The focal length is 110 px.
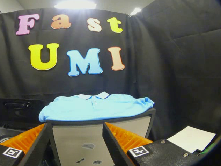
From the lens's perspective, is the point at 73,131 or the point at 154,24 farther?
the point at 154,24

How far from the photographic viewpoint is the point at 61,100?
0.479m

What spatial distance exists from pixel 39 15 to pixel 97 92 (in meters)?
1.258

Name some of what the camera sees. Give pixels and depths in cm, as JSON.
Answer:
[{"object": "dark grey top-loading washing machine", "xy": [0, 134], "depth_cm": 38.0}, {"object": "white collar", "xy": [103, 96], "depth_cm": 58.4}]

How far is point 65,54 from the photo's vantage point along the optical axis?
108.8 centimetres

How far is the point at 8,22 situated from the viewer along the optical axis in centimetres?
73.4

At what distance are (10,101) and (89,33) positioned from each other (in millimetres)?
1118

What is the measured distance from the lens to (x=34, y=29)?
92.8 cm

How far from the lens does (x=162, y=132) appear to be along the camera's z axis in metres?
0.982

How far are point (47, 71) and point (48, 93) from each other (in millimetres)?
257

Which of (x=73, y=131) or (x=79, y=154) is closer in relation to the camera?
(x=73, y=131)

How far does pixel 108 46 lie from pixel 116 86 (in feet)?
1.699

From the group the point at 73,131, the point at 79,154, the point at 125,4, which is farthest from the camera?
the point at 125,4

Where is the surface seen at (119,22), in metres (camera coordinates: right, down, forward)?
(0.184, -0.915, 1.338)

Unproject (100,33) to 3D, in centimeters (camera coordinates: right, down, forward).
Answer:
(-8.8, -65.4, 122.1)

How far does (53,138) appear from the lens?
1.055 feet

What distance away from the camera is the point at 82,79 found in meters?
1.136

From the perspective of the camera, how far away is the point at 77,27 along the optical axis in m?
1.125
